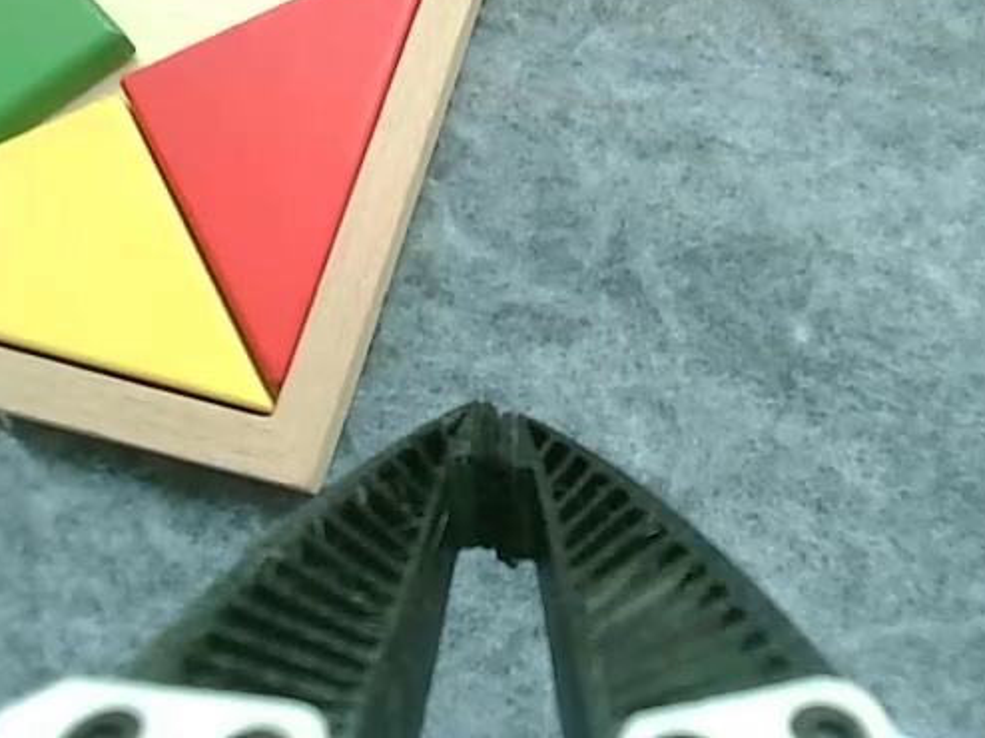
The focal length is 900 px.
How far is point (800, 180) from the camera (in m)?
0.17
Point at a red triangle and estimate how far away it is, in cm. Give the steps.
Pixel: (258, 118)
Edge pixels: (124, 82), (360, 167)
Size in pixels = sqrt((360 - 124)**2 + (167 - 82)**2) = 251 px
Real size ~ 4.7 cm
Distance = focal length * real size / size in pixels = 900 * 4.7 / 251 = 16.9 cm
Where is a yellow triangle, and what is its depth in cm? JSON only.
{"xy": [48, 244], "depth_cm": 15.5}
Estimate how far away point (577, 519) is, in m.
0.10
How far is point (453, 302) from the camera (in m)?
0.17
